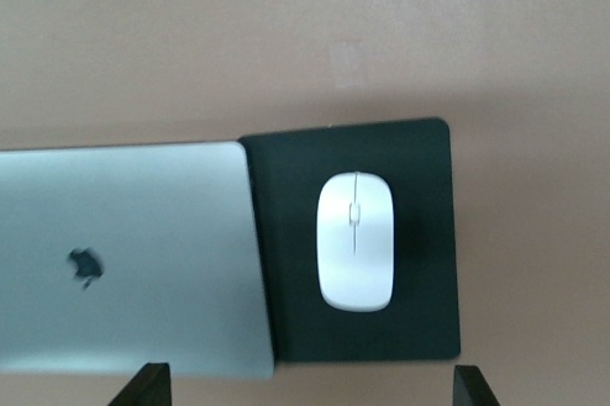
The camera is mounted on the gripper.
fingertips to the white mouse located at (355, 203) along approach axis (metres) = 0.197
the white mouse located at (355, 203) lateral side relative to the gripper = right
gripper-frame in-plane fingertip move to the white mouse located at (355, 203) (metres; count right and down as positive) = (0.019, -0.039)
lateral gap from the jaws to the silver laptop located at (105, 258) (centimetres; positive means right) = -18.8
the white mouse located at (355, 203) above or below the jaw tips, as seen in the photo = above
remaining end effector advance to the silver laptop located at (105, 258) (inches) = 9.1
